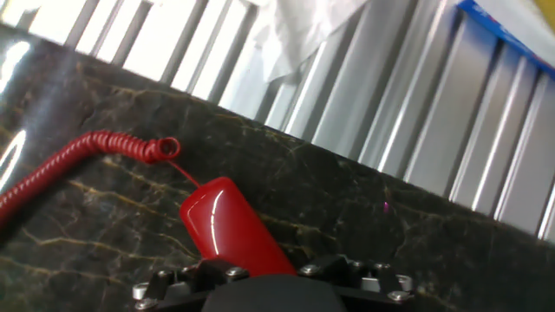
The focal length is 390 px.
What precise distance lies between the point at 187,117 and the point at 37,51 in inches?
4.97

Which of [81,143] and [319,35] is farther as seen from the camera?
[319,35]

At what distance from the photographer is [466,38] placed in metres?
0.325

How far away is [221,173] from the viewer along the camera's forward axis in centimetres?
29.9

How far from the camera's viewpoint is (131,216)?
0.958ft

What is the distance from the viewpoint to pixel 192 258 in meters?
0.291

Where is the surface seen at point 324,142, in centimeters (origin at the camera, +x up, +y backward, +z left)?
(0.8, -30.8, -3.5)

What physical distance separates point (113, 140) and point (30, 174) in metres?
0.064

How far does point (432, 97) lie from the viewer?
317 mm

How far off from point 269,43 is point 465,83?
0.533ft

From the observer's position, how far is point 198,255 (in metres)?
0.291

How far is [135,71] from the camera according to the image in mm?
307

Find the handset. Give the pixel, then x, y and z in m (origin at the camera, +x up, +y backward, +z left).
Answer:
(227, 227), at (-0.051, -0.265, 0.036)

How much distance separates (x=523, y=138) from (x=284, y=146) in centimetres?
19.4

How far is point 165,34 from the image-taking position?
0.312m

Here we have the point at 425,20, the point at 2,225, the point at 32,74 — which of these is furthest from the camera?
the point at 425,20

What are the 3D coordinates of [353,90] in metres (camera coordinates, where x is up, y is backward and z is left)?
(0.050, -0.315, -0.059)
